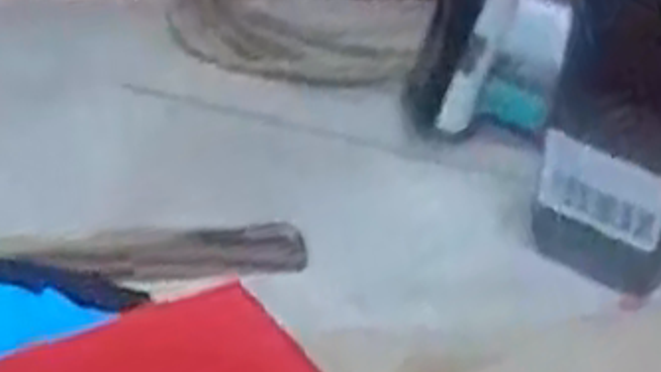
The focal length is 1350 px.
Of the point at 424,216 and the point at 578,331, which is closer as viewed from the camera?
the point at 578,331

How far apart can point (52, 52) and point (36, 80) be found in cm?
1.5

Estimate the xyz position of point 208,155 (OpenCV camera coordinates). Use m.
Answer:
(-0.052, -0.013, 0.577)

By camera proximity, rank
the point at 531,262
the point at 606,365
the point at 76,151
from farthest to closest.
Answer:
the point at 76,151 > the point at 531,262 > the point at 606,365

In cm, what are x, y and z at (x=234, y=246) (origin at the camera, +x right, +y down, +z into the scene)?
(-3.5, 2.2, 49.6)

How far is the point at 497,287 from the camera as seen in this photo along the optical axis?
1.633 feet

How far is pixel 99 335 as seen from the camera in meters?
0.41

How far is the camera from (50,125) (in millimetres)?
557

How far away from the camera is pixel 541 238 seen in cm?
51.5

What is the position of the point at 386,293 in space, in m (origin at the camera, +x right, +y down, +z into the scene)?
(0.021, 0.039, 0.495)

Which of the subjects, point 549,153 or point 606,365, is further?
point 549,153

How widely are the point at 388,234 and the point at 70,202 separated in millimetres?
144

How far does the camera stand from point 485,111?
1.906 ft

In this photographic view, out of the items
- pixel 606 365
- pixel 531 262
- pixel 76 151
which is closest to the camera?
pixel 606 365

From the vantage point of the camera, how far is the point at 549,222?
51.4cm

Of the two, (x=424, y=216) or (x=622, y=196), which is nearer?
(x=622, y=196)

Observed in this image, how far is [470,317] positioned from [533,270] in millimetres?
38

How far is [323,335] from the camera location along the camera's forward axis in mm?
463

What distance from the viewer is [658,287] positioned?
51.5 centimetres

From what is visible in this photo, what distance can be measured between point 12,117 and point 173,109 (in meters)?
0.07

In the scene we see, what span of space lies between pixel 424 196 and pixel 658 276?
98 millimetres

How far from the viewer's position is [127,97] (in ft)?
1.84

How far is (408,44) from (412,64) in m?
0.02
